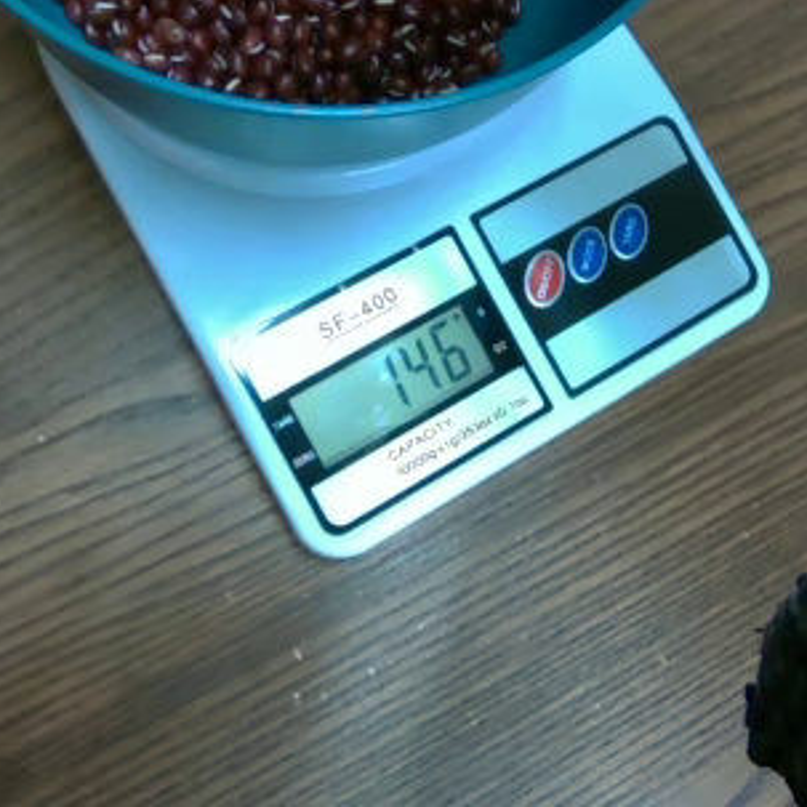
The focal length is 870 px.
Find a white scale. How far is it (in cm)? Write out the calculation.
Location: (443, 296)
Edges: (181, 317), (647, 64)
Span in pixels = √((647 - 181)² + (317 - 64)²) = 530 px
Real span ≈ 14.9 cm
Depth = focal length · real span / span in pixels = 870 · 14.9 / 530 = 24.5 cm
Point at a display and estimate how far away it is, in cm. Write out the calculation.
Location: (430, 363)
Edges: (307, 432), (478, 335)
Span in pixels = √((478 - 307)² + (432 - 335)²) = 197 px
Real span ≈ 5.1 cm
Depth = focal length · real span / span in pixels = 870 · 5.1 / 197 = 22.5 cm
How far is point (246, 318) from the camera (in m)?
0.220
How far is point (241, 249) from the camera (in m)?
0.223
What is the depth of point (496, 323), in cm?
23.0
